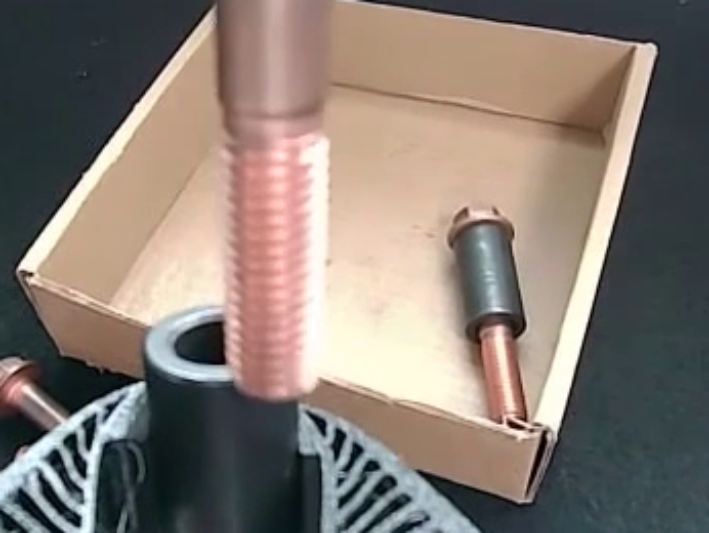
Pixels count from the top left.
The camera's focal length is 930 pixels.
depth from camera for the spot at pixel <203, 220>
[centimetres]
about 32.4 cm
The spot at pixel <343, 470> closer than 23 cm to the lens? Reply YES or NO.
YES
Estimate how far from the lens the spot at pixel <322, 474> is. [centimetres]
about 11.3 cm
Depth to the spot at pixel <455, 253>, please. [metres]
about 0.310 m
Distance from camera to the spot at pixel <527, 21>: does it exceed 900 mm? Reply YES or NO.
NO
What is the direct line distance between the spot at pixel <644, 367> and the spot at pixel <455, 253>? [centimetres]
about 6.6 cm
